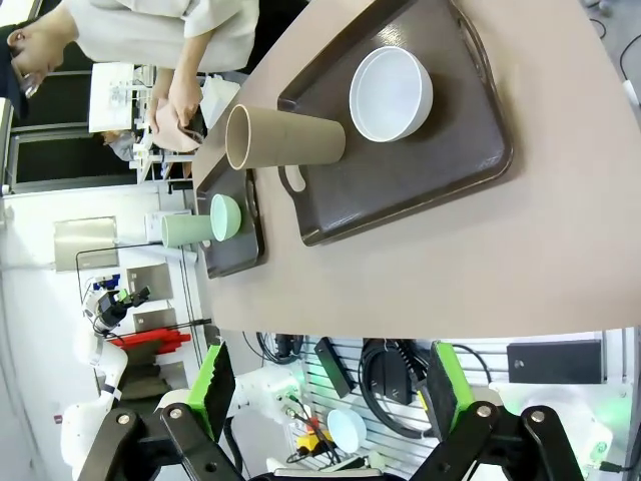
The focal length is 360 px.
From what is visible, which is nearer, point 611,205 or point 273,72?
point 611,205

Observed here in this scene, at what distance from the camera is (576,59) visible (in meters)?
0.249

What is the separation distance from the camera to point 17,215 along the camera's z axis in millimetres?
2893

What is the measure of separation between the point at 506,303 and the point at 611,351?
199 mm

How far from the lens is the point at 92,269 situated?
3381 mm

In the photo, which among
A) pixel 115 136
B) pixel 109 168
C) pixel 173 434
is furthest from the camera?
pixel 109 168

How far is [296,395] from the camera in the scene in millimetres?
989

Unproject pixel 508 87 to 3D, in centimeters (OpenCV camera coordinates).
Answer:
(19.3, -16.6, 31.6)

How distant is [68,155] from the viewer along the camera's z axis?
318.3cm

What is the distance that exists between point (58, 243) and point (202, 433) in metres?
4.140

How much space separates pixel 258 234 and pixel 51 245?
360.7cm

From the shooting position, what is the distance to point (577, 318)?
285 mm

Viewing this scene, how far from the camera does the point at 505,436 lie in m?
0.084

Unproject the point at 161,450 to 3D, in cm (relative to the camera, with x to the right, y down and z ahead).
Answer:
(-4.7, 6.0, 8.9)

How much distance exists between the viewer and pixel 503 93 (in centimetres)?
32.4

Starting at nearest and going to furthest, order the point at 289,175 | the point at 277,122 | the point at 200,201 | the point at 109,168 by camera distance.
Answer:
the point at 277,122, the point at 289,175, the point at 200,201, the point at 109,168

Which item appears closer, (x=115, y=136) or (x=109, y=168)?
(x=115, y=136)

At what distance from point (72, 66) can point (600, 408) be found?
4.845 meters

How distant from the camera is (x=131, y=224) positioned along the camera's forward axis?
143.52 inches

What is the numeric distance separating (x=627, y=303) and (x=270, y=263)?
25.88 inches

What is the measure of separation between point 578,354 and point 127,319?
417.3 centimetres

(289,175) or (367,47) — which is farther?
(289,175)

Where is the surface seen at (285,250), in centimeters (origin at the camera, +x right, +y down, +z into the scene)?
(-7.0, 0.4, 71.6)
